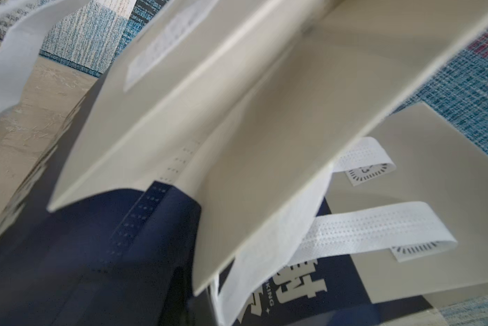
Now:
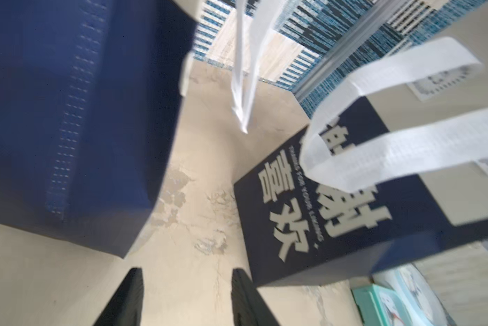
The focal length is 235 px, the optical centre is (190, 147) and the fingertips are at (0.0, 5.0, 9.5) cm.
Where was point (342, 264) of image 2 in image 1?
out of view
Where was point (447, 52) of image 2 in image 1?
[369, 150]
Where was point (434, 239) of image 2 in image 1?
[374, 312]
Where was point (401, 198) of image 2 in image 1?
[334, 274]
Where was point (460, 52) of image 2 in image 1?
[380, 152]
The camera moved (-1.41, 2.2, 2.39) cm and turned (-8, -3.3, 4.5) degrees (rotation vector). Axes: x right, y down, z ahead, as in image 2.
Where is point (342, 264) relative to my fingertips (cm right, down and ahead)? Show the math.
Match in image 1: out of view, so can't triangulate
Estimated depth ≈ 18.9 cm
Right of the camera ≈ 12.4 cm
Down from the camera ≈ 8.8 cm
Offset = (right, down, depth) - fingertips = (12.4, 8.8, 18.9) - (0.0, 5.0, 9.5) = (12.4, 3.8, 9.4) cm
Between the fingers? no
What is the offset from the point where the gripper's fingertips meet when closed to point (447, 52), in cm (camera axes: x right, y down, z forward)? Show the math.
Match in image 1: (369, 150)
Lens distortion: small
With the camera's turn undone = (369, 150) rotated by (8, 3.3, -4.5) degrees = (392, 101)
Shift in x = 392 - 447 = -55 px
Pixels from centre = 392 - 190 = 202 px
Depth = (focal length · move right - pixels from centre · move ahead) / shift = (235 · (-1.41) - 202 · 2.39) / (-55) = (-331.35 - 482.78) / (-55) = -814.13 / (-55) = 14.8 cm
Right of the camera ≈ 16.4 cm
Down from the camera ≈ -5.6 cm
Offset = (right, down, depth) - fingertips = (16.4, -5.6, 14.8) - (0.0, 5.0, 9.5) = (16.4, -10.6, 5.3) cm
Between the fingers? no
